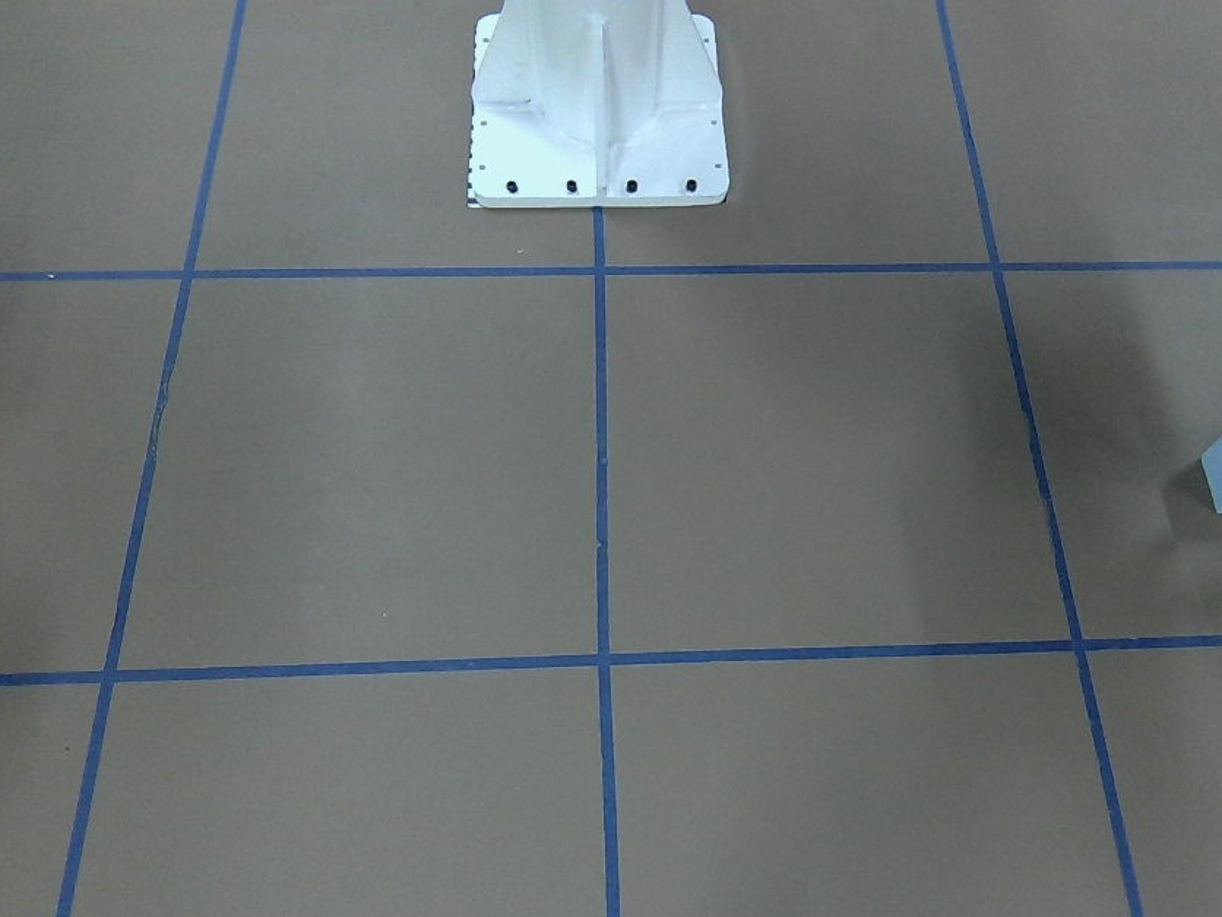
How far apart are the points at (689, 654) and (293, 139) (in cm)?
69.2
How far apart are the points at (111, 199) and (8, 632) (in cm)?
45.5
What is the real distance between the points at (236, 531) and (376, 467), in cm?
12.9
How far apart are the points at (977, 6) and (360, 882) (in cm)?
114.4
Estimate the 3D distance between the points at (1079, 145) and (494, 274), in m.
0.653
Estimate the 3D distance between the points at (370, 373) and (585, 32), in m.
0.365
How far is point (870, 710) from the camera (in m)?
0.831
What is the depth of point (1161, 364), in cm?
98.3
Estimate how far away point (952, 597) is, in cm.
87.5
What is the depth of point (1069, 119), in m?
1.119
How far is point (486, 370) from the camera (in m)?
0.942
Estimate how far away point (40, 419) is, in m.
0.901
